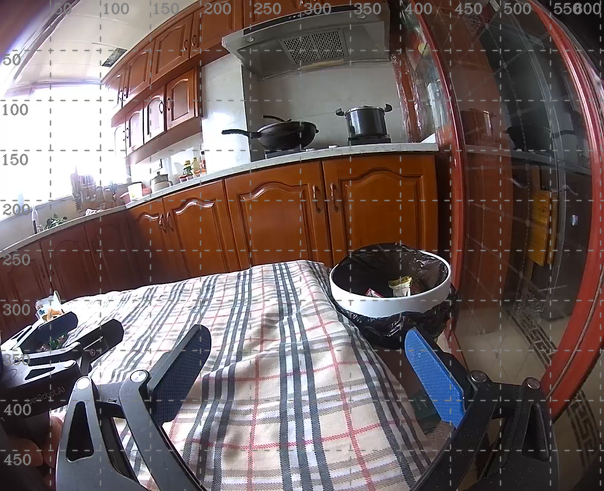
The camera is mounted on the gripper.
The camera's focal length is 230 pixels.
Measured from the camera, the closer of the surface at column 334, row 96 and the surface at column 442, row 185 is the surface at column 442, row 185.
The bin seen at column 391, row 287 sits 15.4 inches from the camera.
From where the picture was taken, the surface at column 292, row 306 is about 12.6 inches away.
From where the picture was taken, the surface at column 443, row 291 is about 10.1 inches away.
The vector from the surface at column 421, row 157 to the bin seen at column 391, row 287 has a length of 22.5 inches.
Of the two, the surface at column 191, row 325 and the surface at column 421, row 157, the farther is the surface at column 421, row 157.
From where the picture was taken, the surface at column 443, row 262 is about 12.8 inches away.
